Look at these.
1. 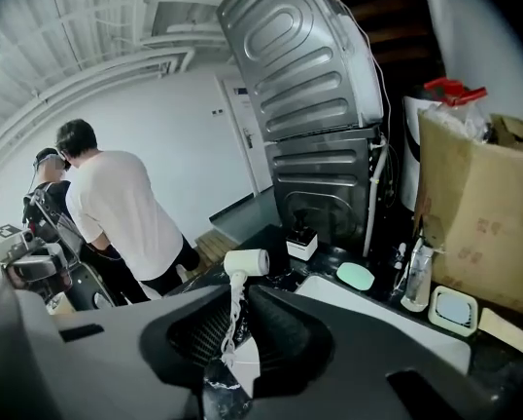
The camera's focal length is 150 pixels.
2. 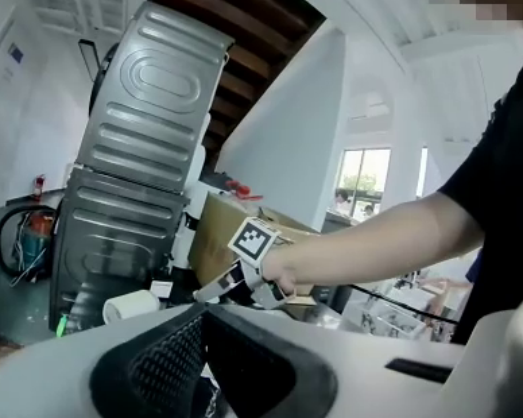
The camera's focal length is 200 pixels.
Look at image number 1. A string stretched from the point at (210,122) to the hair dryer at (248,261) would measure 223.9 centimetres.
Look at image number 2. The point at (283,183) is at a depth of 159.2 centimetres.
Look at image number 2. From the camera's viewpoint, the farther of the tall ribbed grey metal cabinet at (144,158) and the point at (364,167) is the point at (364,167).
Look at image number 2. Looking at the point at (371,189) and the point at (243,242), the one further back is the point at (371,189).
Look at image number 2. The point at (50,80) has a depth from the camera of 150.0 centimetres.
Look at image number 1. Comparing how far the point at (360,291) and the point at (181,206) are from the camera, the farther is the point at (181,206).
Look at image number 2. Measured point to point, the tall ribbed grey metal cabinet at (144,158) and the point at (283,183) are 108.0 centimetres apart.
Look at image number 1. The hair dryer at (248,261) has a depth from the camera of 37.4 centimetres.
